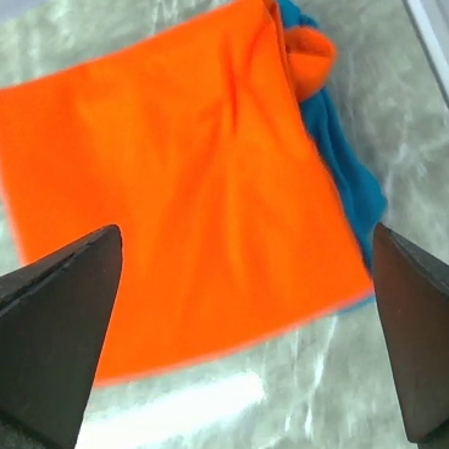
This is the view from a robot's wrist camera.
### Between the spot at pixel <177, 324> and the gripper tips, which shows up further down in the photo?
The spot at pixel <177, 324>

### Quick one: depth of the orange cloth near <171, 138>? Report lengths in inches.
11.2

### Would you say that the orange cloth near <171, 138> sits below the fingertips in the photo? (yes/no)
No

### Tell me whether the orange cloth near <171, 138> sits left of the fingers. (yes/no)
Yes

